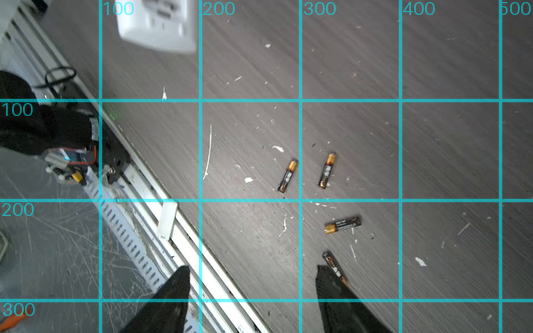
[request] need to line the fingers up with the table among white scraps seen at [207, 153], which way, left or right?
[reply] left
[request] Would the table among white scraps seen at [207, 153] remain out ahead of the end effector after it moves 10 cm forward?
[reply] yes
